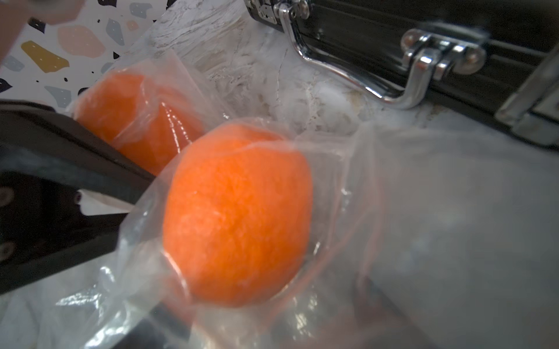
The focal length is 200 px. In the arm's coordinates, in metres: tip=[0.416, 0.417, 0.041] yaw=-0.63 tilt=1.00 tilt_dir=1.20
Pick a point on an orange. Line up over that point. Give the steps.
Orange: at (158, 127)
Going straight down, the gripper lands at: (287, 285)
Error right in the image ≈ -0.060 m
Error up in the image ≈ 0.075 m
Image right, in the arm's axes = (cos(yaw), sin(yaw)) = (cos(-0.63), sin(-0.63)) = (0.808, -0.589)
Image up, in the arm's axes = (-sin(yaw), cos(yaw)) = (0.589, 0.808)
Move = error right × image right + error up × image up = -0.060 × (0.808, -0.589) + 0.075 × (0.589, 0.808) = (-0.004, 0.096) m
Target = tip + move = (0.416, 0.417) + (-0.004, 0.096) = (0.412, 0.513) m
Length of the move = √((-0.004)² + 0.096²) = 0.096 m
Lined up already (within 0.02 m)? 0.096 ≥ 0.02, so no
